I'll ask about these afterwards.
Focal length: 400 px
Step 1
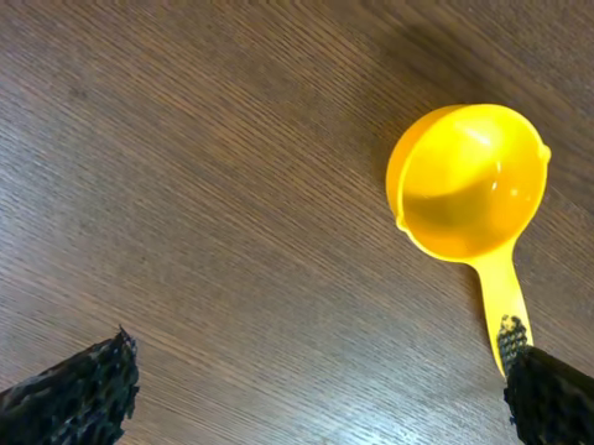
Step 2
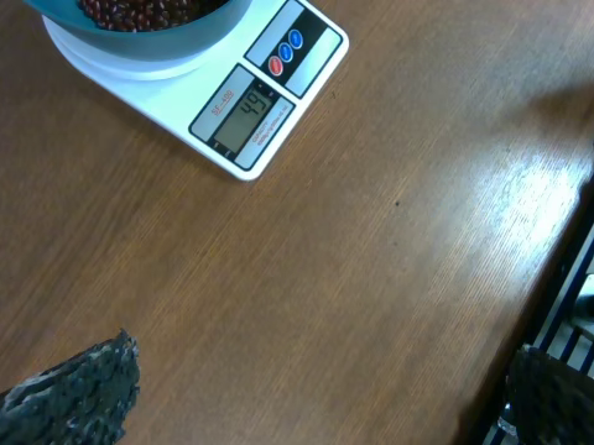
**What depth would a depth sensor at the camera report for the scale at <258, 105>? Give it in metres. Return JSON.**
{"answer_m": 0.319}

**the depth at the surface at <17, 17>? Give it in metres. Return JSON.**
{"answer_m": 0.335}

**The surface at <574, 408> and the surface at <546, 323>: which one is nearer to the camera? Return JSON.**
{"answer": "surface at <574, 408>"}

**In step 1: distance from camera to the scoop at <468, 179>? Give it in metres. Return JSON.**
{"answer_m": 0.185}

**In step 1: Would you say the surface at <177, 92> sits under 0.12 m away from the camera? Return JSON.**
{"answer": false}

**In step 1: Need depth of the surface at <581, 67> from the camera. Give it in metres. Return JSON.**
{"answer_m": 0.181}

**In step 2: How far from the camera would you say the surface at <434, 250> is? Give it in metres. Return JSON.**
{"answer_m": 0.333}

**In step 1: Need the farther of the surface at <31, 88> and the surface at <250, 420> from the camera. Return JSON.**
{"answer": "surface at <250, 420>"}

